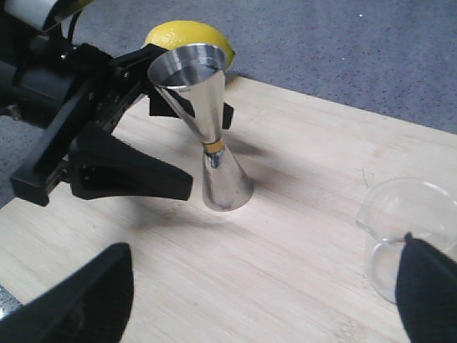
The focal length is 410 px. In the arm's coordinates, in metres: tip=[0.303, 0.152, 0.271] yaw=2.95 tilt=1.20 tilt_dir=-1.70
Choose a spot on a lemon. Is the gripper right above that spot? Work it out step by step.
Lemon: at (170, 35)
Going straight down, the gripper lands: below the picture
Gap right in the picture ~ -0.098 m
Gap up in the picture ~ 0.299 m
Picture right, in the arm's axes = (cos(yaw), sin(yaw)) = (cos(2.95), sin(2.95)) = (-0.982, 0.190)
Picture up, in the arm's axes = (-sin(yaw), cos(yaw)) = (-0.190, -0.982)
Move = gap right * picture right + gap up * picture up = -0.098 * (-0.982, 0.190) + 0.299 * (-0.190, -0.982) = (0.039, -0.312) m
Goal = tip + move = (0.303, 0.152) + (0.039, -0.312) = (0.342, -0.160) m
Length of the move = sqrt(0.039**2 + (-0.312)**2) = 0.314 m
Lined up (within 0.02 m)? 0.314 >= 0.02, so no
